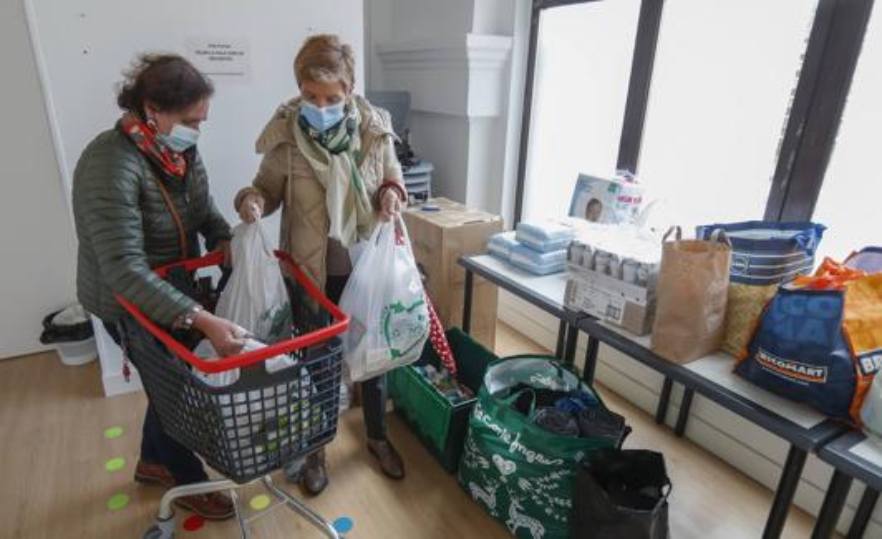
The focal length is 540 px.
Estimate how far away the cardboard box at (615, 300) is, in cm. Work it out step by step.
Edges: (565, 289), (653, 313)
True size ≈ 26.1 cm
Apparent size = √((653 − 565)² + (313 − 289)²) = 91 px
Depth = focal length × true size ÷ apparent size = 540 × 26.1 ÷ 91 = 154.9 cm
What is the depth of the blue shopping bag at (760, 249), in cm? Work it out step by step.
Edges: (695, 234), (823, 234)
True size ≈ 32.7 cm
Apparent size = 823 − 695 = 128 px
Depth = focal length × true size ÷ apparent size = 540 × 32.7 ÷ 128 = 138.0 cm
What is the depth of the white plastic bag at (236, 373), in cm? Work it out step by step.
Edges: (194, 369), (296, 361)
True size ≈ 23.6 cm
Apparent size = √((296 − 194)² + (369 − 361)²) = 102 px
Depth = focal length × true size ÷ apparent size = 540 × 23.6 ÷ 102 = 124.9 cm
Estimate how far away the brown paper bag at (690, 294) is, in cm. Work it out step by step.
Edges: (698, 238), (683, 363)
True size ≈ 30.6 cm
Apparent size = √((698 − 683)² + (363 − 238)²) = 126 px
Depth = focal length × true size ÷ apparent size = 540 × 30.6 ÷ 126 = 131.1 cm
